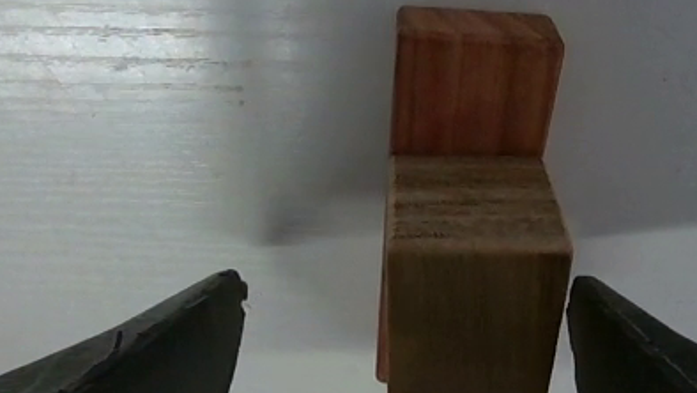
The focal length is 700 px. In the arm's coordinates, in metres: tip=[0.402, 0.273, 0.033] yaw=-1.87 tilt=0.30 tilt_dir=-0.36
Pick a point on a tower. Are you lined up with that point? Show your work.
Tower: at (467, 301)
Spot straight below the gripper: (403, 293)
Error right in the image ≈ 0.012 m
Error up in the image ≈ 0.022 m
Image right, in the arm's axes = (cos(yaw), sin(yaw)) = (cos(-1.87), sin(-1.87)) = (-0.295, -0.956)
Image up, in the arm's axes = (-sin(yaw), cos(yaw)) = (0.956, -0.295)
Move = error right × image right + error up × image up = 0.012 × (-0.295, -0.956) + 0.022 × (0.956, -0.295) = (0.017, -0.018) m
Goal = tip + move = (0.402, 0.273) + (0.017, -0.018) = (0.419, 0.255) m
Distance to move = √(0.017² + (-0.018)²) = 0.025 m
Lined up (within 0.02 m)? 0.025 ≥ 0.02, so no
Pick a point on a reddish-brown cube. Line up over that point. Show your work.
Reddish-brown cube: at (476, 78)
Spot straight below the gripper: (403, 293)
Error right in the image ≈ 0.014 m
Error up in the image ≈ 0.048 m
Image right, in the arm's axes = (cos(yaw), sin(yaw)) = (cos(-1.87), sin(-1.87)) = (-0.295, -0.956)
Image up, in the arm's axes = (-sin(yaw), cos(yaw)) = (0.956, -0.295)
Move = error right × image right + error up × image up = 0.014 × (-0.295, -0.956) + 0.048 × (0.956, -0.295) = (0.042, -0.028) m
Goal = tip + move = (0.402, 0.273) + (0.042, -0.028) = (0.444, 0.245) m
Distance to move = √(0.042² + (-0.028)²) = 0.050 m
Lined up to begin with (within 0.02 m)? 0.050 ≥ 0.02, so no
